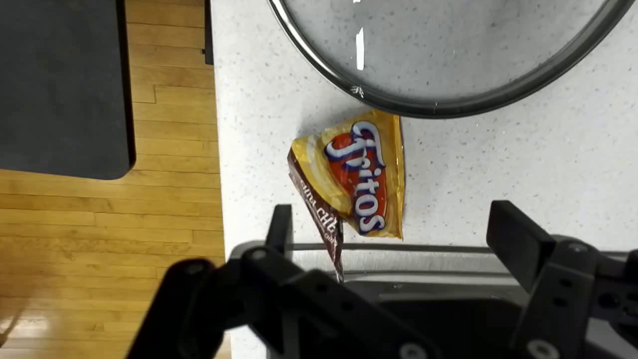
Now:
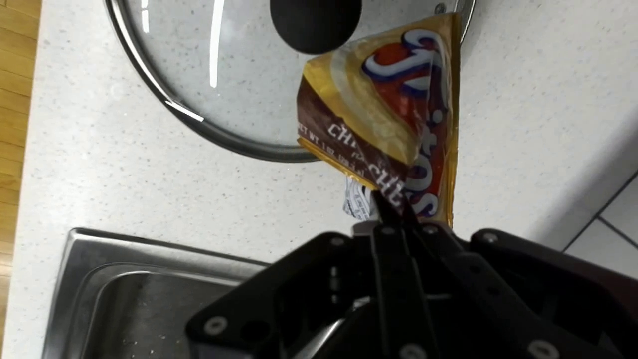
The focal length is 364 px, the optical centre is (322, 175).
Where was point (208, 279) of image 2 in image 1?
[409, 280]
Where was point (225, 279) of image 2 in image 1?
[427, 276]
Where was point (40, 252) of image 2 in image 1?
hidden
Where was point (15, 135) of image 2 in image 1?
[185, 208]
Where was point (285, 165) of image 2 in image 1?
[473, 121]
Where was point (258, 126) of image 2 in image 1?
[434, 84]
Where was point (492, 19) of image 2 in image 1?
out of view
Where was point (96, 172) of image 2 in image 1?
[283, 182]
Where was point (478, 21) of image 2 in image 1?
out of view
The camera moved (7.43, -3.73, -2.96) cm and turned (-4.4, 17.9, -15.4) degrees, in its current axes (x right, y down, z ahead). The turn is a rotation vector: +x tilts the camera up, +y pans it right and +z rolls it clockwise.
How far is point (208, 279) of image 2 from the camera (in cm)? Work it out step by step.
Same point in image 1: (409, 280)
Lens distortion: small
Without the rotation = (409, 280) rotated by (4.4, -17.9, 15.4) degrees = (268, 253)
Parallax in x = 268 - 208 = 60 px
Pixels from centre = 268 - 322 = -54 px
Depth = (focal length * move right - pixels from centre * move ahead) / parallax = (364 * 7.43 - (-54) * (-2.96)) / 60 = (2704.52 - 159.84) / 60 = 2544.68 / 60 = 42.4 cm
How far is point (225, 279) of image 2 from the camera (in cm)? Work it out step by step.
Same point in image 1: (427, 276)
Lens distortion: small
Without the rotation = (427, 276) rotated by (4.4, -17.9, 15.4) degrees = (286, 252)
Parallax in x = 286 - 225 = 61 px
Pixels from centre = 286 - 322 = -36 px
Depth = (focal length * move right - pixels from centre * move ahead) / parallax = (364 * 7.43 - (-36) * (-2.96)) / 61 = (2704.52 - 106.56) / 61 = 2597.96 / 61 = 42.6 cm
